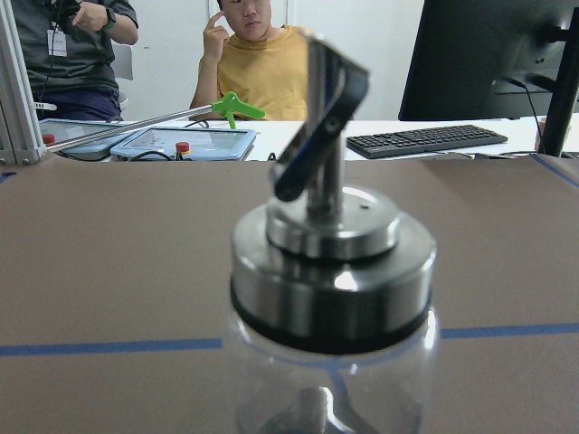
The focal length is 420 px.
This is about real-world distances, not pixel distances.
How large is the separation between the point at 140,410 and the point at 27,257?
0.230m

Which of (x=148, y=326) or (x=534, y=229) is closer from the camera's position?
(x=148, y=326)

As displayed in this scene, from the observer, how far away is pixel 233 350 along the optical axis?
29.0cm

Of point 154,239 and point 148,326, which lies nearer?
point 148,326

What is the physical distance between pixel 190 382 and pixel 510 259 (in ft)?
1.056

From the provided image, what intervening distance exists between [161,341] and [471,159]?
1.897 feet

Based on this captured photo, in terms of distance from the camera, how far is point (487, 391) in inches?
10.49

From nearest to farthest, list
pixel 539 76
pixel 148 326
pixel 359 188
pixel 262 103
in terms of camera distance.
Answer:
1. pixel 148 326
2. pixel 359 188
3. pixel 539 76
4. pixel 262 103

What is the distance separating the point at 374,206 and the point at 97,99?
1.509m

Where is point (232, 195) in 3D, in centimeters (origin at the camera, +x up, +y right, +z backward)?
(2.6, -7.4, -53.8)

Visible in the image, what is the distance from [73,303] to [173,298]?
0.257 feet

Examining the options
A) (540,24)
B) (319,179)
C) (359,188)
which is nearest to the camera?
(319,179)

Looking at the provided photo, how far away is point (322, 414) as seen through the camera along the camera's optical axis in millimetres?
236

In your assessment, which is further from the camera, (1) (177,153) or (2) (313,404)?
(1) (177,153)

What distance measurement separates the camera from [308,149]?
218mm

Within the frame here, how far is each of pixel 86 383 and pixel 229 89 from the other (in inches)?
53.00

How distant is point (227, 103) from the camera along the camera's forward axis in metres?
1.096

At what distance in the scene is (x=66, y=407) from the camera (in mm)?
249

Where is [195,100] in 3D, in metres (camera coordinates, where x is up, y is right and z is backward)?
(0.406, -0.335, -1.478)

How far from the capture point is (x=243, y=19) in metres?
1.441

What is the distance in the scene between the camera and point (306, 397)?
0.240 metres

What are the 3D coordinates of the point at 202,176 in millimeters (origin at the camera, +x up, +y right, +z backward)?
(55, -126, -595)

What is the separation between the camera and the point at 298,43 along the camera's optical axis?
1.532 meters
